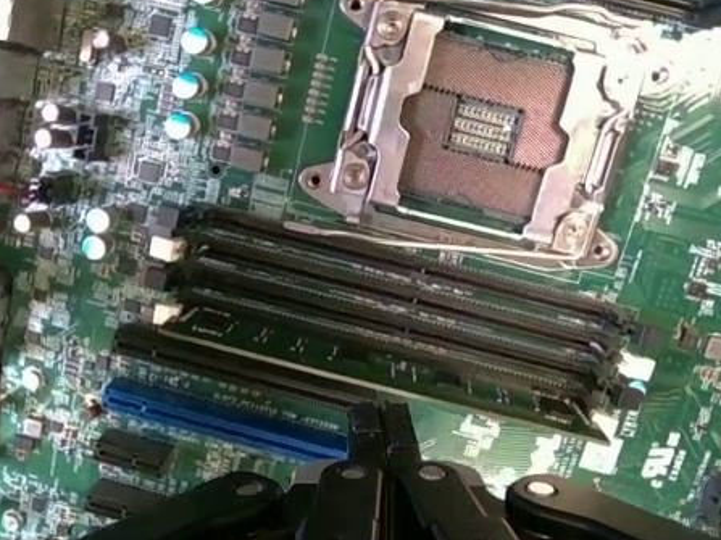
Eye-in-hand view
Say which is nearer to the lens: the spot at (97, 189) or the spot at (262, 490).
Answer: the spot at (262, 490)
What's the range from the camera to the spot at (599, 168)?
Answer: 194 mm
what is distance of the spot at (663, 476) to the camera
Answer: 220 mm
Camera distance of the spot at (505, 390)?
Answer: 203 mm
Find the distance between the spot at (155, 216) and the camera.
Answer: 208 mm
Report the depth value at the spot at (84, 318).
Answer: 218 mm
